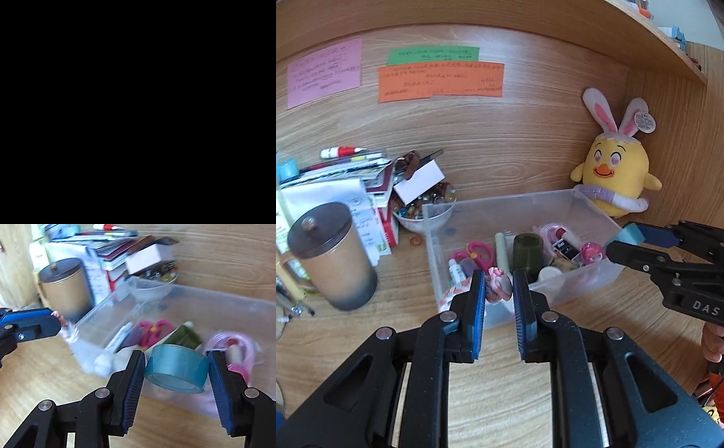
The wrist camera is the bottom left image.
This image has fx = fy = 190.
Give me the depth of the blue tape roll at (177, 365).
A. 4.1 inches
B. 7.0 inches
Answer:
A
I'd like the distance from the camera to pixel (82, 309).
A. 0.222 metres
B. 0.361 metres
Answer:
B
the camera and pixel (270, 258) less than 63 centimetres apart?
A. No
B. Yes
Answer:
B
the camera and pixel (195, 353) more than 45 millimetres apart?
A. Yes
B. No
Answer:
A
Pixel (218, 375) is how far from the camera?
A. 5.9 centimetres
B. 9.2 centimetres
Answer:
B
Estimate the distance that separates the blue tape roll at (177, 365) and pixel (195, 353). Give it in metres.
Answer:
0.012 metres.
